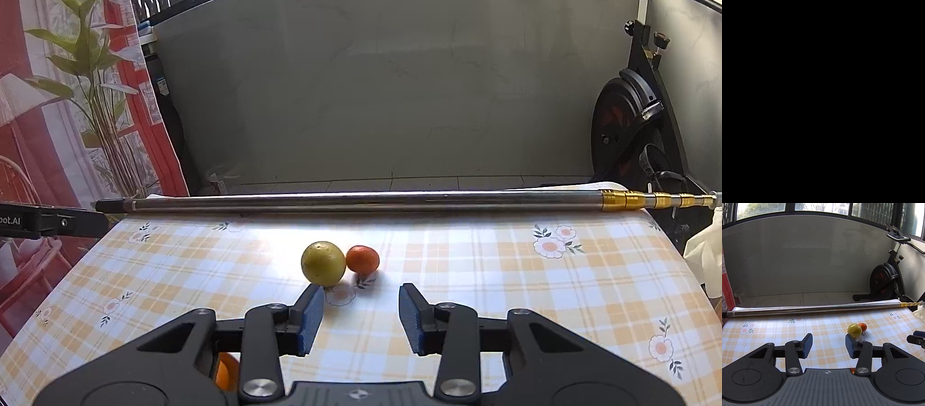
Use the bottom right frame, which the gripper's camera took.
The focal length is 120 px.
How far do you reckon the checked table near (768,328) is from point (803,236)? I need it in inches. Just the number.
43.7

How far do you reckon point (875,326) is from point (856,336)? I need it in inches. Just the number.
4.8

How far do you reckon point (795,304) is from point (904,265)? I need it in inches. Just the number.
55.9

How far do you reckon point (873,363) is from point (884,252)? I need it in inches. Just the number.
61.5

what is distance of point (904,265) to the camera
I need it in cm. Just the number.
114.4

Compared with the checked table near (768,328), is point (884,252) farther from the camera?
Yes

